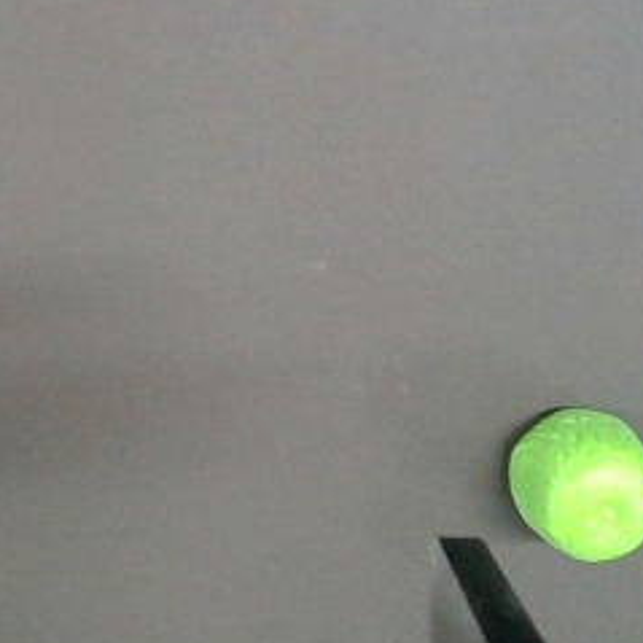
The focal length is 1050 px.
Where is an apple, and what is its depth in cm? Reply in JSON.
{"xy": [582, 482], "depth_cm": 53.3}
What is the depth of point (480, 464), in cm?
60.2
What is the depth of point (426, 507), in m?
0.607
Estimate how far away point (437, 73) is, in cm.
55.5
